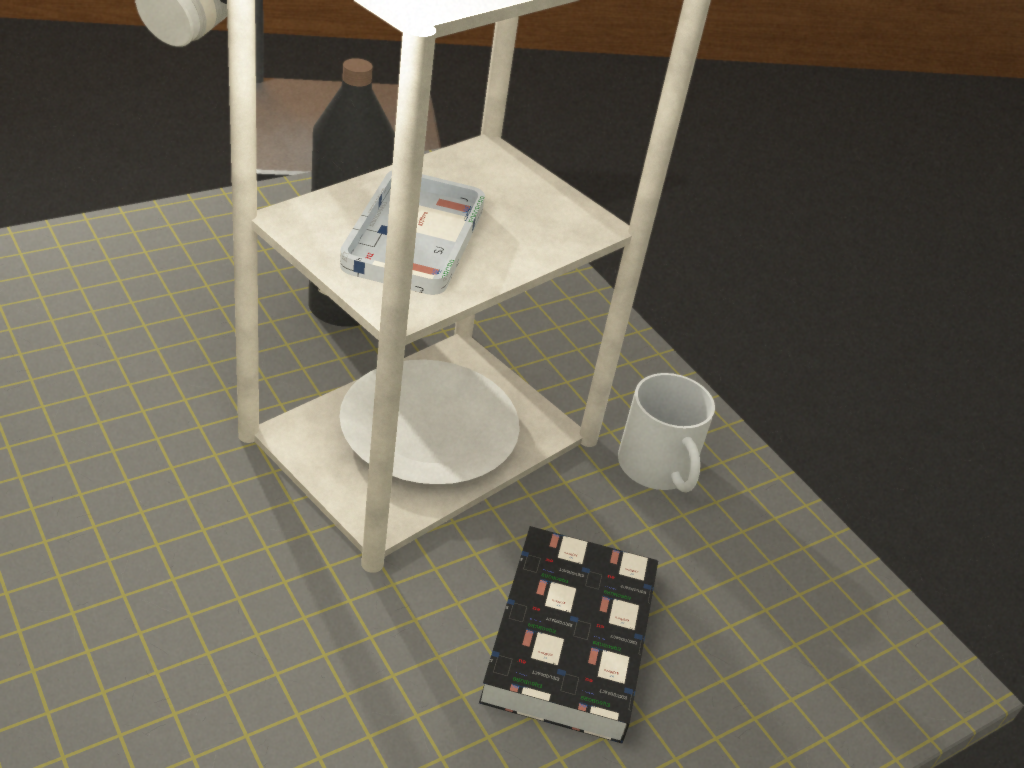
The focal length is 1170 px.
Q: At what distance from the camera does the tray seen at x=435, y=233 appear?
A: 105.2cm
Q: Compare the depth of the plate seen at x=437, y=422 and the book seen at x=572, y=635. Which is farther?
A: the plate
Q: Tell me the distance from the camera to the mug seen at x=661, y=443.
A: 120.0cm
